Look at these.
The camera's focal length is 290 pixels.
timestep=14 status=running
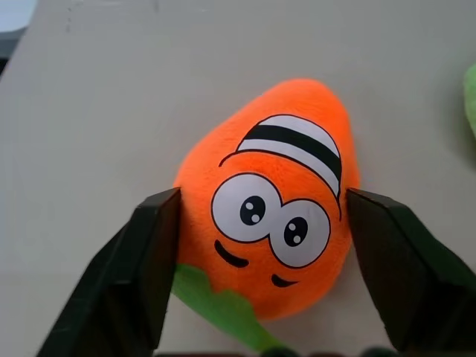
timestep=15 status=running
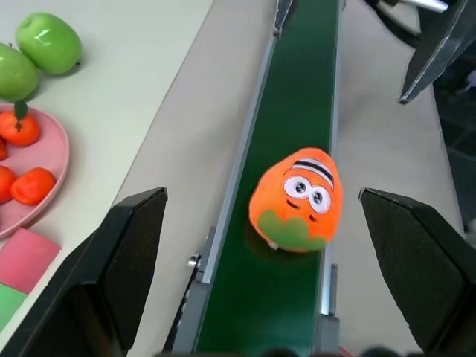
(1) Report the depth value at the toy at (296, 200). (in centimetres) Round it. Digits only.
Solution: 20
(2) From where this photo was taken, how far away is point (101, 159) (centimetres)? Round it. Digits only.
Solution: 34
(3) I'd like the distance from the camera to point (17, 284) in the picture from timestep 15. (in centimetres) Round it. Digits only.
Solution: 25
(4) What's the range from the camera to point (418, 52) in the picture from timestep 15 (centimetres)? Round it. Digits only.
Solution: 14
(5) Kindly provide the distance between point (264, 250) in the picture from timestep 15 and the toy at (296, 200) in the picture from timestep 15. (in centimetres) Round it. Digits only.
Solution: 6
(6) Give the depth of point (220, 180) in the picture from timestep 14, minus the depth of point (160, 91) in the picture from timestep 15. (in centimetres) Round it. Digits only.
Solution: -31
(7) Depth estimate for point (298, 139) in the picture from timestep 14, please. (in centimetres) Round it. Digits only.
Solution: 10
